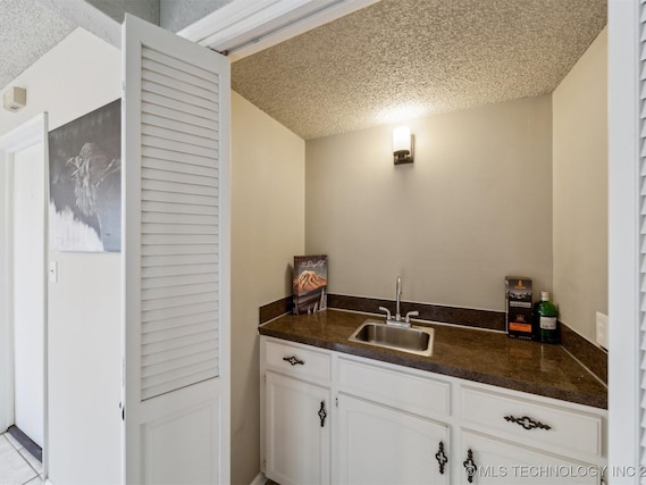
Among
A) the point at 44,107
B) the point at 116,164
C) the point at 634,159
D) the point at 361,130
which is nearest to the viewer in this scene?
the point at 634,159

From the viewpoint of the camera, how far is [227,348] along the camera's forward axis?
0.96 m

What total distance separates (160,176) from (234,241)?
2.19 feet

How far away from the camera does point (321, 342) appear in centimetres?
142

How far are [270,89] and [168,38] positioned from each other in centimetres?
70

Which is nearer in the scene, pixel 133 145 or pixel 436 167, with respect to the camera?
pixel 133 145

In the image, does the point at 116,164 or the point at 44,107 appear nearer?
the point at 116,164

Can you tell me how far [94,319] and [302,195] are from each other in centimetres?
152

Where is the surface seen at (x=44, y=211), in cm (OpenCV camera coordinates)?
(-151, -17, 136)

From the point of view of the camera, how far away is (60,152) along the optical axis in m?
1.27

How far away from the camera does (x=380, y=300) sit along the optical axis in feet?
6.42

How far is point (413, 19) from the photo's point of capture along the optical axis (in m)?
1.01

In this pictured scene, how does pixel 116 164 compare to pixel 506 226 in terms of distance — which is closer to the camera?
pixel 116 164

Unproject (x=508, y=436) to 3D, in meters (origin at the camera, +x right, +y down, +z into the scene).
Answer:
(0.71, 0.76, 1.08)

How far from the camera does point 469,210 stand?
5.70 ft

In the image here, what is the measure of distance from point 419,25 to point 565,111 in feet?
3.04

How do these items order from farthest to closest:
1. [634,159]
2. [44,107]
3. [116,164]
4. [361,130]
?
1. [361,130]
2. [44,107]
3. [116,164]
4. [634,159]

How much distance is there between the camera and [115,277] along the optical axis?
107 cm

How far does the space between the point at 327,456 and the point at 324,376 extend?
0.41 metres

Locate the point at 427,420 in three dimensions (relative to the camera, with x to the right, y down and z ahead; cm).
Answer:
(46, 79, 121)

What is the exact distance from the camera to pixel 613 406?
58cm

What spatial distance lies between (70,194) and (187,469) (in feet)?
4.26

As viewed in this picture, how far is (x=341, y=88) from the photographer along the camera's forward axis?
145 centimetres
